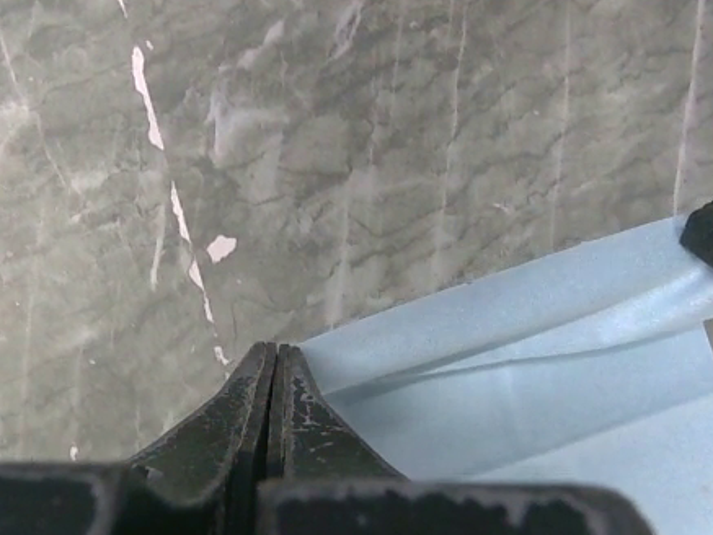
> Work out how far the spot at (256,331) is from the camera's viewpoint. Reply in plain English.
Relative to the camera, the spot at (256,331) sits at a depth of 7 inches.
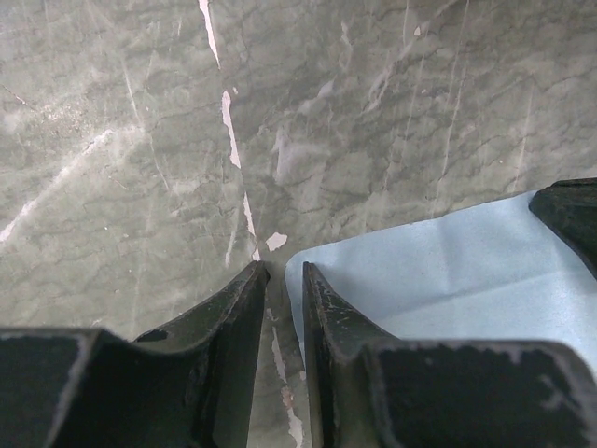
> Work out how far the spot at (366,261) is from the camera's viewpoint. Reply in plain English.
Relative to the camera, the spot at (366,261) sits at a depth of 6 inches.
